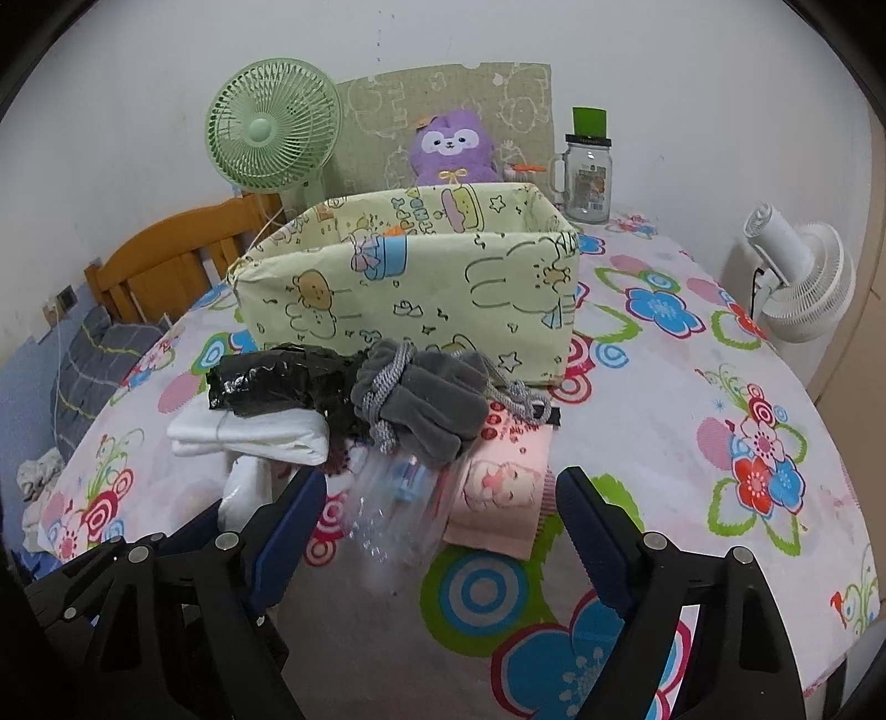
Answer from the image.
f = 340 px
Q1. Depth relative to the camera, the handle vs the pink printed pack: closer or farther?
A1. farther

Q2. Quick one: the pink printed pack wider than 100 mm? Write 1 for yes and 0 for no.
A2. 0

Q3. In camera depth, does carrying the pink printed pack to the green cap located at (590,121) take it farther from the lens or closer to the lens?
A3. farther

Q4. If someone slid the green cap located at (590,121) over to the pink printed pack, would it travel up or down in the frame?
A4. down

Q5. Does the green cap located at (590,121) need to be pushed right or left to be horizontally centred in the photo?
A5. left

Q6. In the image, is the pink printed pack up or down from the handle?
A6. down

